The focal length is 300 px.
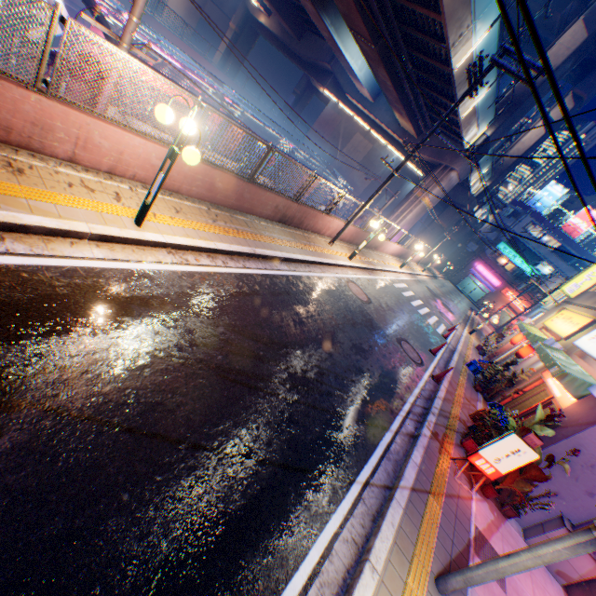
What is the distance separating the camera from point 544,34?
30.6 m

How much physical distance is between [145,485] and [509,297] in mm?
58066

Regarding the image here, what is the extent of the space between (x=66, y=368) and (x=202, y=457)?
1.92 metres

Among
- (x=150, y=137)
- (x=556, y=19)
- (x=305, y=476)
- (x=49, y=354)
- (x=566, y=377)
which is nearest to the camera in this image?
(x=49, y=354)

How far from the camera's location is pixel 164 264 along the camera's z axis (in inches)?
230

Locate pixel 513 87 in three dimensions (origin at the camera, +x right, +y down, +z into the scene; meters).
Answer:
(14.12, -13.81, 19.52)

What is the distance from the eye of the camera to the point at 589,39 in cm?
1961

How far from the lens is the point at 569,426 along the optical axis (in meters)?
7.18

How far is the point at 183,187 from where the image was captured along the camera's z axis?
766 cm

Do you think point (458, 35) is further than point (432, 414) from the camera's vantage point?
Yes

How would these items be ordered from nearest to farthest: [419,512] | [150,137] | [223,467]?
[223,467] < [419,512] < [150,137]

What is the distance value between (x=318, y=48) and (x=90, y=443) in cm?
3656

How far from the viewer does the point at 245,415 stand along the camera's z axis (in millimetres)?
4605

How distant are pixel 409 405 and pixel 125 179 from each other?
9.22 m

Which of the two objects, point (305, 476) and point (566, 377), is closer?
point (305, 476)

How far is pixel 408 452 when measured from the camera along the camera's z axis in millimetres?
6738

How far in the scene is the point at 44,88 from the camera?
16.4 ft

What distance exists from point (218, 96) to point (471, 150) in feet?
51.4

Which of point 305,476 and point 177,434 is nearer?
point 177,434

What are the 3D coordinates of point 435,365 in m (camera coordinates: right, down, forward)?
(5.89, 2.89, 12.77)

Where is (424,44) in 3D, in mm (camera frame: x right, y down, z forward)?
(6299, -12667, 14875)

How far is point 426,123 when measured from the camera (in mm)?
23109

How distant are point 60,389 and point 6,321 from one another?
1024 mm
